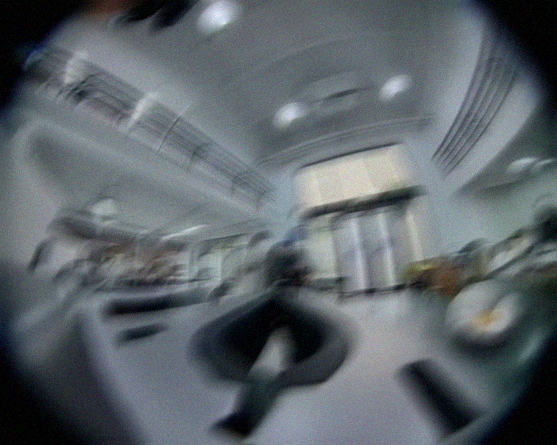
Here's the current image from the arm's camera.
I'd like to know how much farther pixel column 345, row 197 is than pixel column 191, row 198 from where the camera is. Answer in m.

1.66

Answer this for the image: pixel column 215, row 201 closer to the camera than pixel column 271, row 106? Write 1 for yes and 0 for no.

1

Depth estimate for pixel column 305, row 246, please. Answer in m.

3.67

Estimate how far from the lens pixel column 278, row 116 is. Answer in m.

3.57

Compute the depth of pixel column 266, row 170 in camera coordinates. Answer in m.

4.80

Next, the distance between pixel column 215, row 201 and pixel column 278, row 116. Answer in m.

3.50

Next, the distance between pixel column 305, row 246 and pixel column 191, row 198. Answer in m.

3.01

